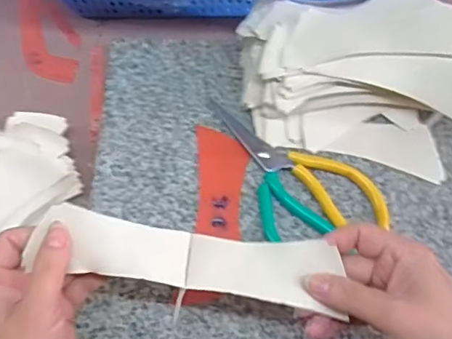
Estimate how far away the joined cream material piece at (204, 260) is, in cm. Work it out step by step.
Edge pixels: (37, 224), (344, 275)
Real size ≈ 20.7 cm
Apparent size = √((344 − 37)² + (275 − 224)²) = 311 px
Focal length ≈ 540 px
Depth = focal length × real size ÷ apparent size = 540 × 20.7 ÷ 311 = 35.9 cm
